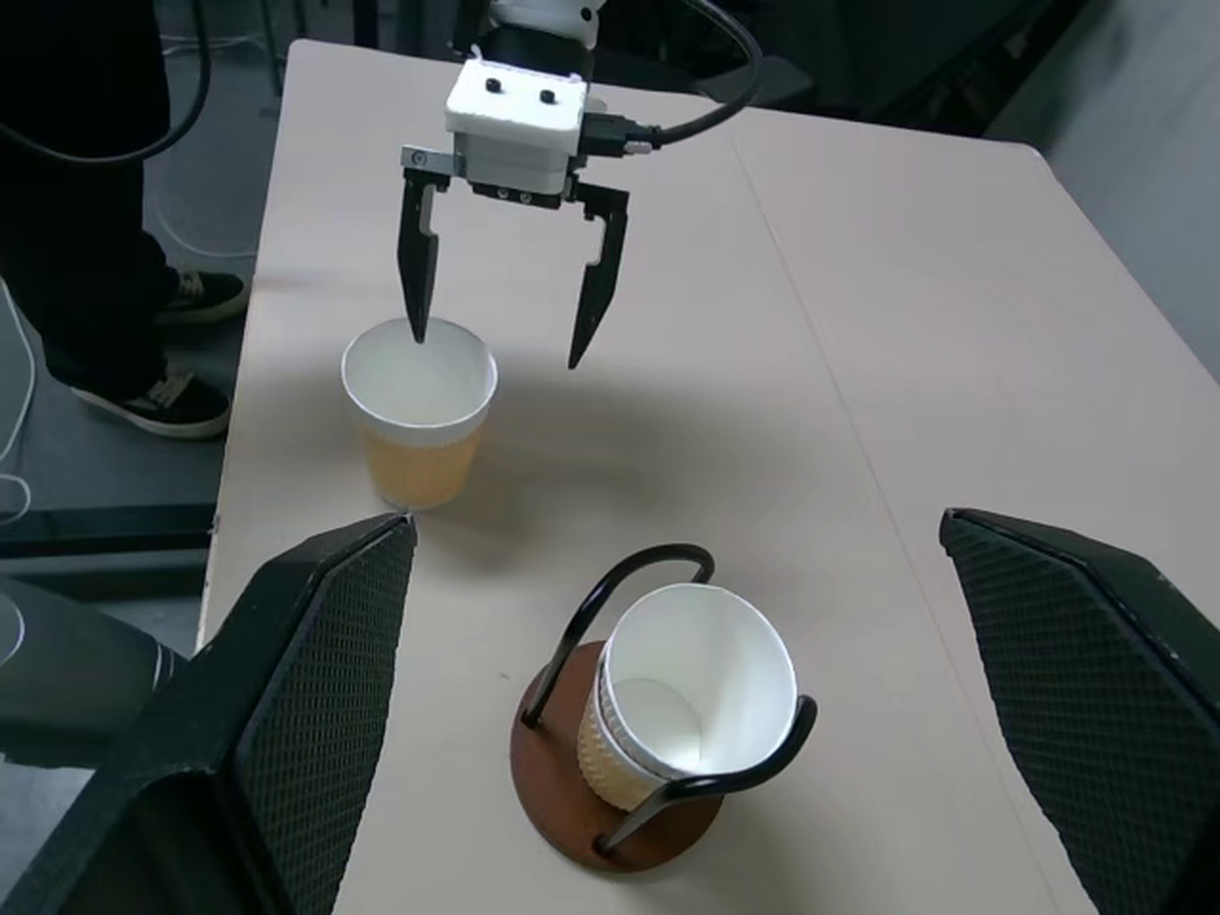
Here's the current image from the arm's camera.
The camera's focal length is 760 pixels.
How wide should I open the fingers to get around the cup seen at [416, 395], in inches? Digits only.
2.6
